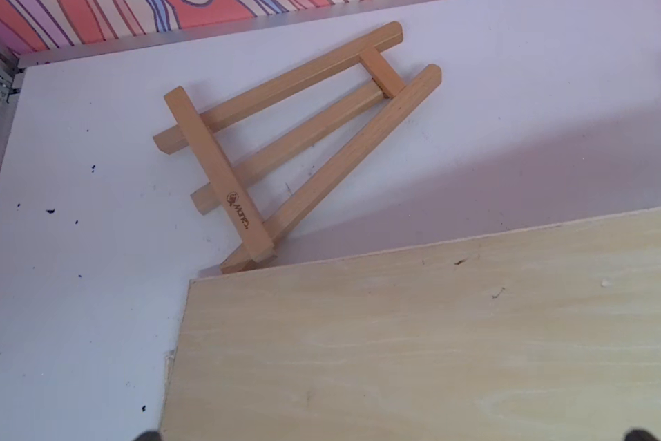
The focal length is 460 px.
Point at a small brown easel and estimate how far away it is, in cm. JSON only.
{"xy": [230, 176], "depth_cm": 41.1}
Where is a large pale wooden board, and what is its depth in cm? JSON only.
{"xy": [405, 404], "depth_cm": 28.8}
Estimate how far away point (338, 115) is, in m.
0.477
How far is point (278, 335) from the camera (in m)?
0.338
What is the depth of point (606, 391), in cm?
25.4
